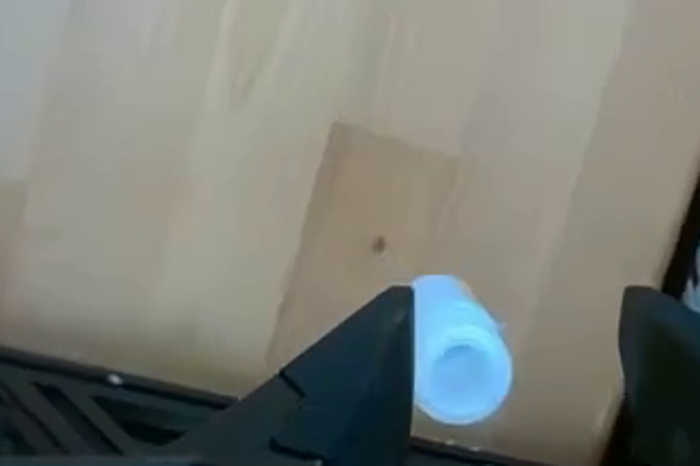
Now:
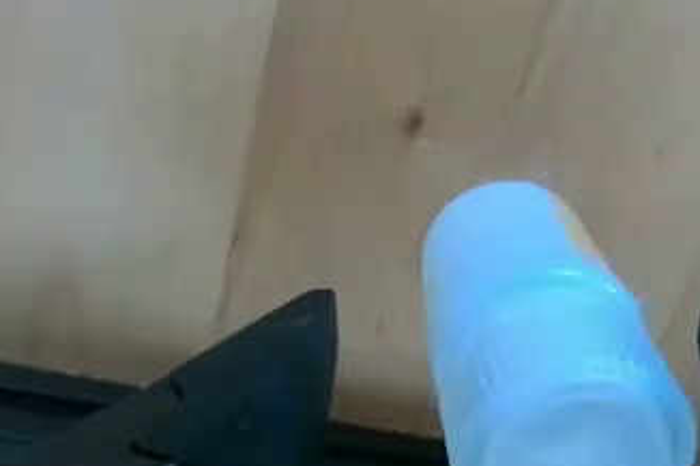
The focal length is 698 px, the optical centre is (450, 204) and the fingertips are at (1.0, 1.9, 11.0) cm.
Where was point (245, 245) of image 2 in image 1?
[286, 312]
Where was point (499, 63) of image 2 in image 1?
[422, 216]
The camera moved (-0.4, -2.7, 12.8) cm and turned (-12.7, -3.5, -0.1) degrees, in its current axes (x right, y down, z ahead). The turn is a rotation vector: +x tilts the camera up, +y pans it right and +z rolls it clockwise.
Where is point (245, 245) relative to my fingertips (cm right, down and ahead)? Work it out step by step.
Same point in image 1: (286, 312)
Lens distortion: small
Corrected for the turn = (286, 312) rotated by (12.7, 3.5, 0.1) degrees = (332, 156)
Parallax in y = 156 - 245 = -89 px
Pixels from centre = 156 - 204 = -48 px
Depth = (focal length × move down - pixels from centre × move ahead) / parallax = (698 × (-2.7) - (-48) × 12.8) / (-89) = (-1884.6 - (-614.4)) / (-89) = -1270.2 / (-89) = 14.3 cm
Right of the camera = (x - centre x) × depth / focal length = (245 - 450) × 14.3 / 698 = -4.2 cm
Down from the camera = (y - centre y) × depth / focal length = (245 - 204) × 14.3 / 698 = 0.8 cm
Offset = (right, down, depth) - fingertips = (-4.2, 0.8, 14.3) - (1.0, 1.9, 11.0) = (-5.2, -1.1, 3.3) cm
Between the fingers? no
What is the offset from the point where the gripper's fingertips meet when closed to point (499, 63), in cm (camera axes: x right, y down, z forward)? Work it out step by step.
Same point in image 1: (422, 216)
Lens distortion: small
Corrected for the turn = (422, 216) rotated by (12.7, 3.5, 0.1) degrees = (465, 59)
Parallax in x = 465 - 499 = -34 px
Pixels from centre = 465 - 450 = 15 px
Depth = (focal length × move right - pixels from centre × move ahead) / parallax = (698 × (-0.4) - 15 × 12.8) / (-34) = (-279.2 - 192) / (-34) = -471.2 / (-34) = 13.9 cm
Right of the camera = (x - centre x) × depth / focal length = (499 - 450) × 13.9 / 698 = 1.0 cm
Down from the camera = (y - centre y) × depth / focal length = (63 - 204) × 13.9 / 698 = -2.8 cm
Offset = (right, down, depth) - fingertips = (1.0, -2.8, 13.9) - (1.0, 1.9, 11.0) = (0.0, -4.7, 2.9) cm
Between the fingers? no
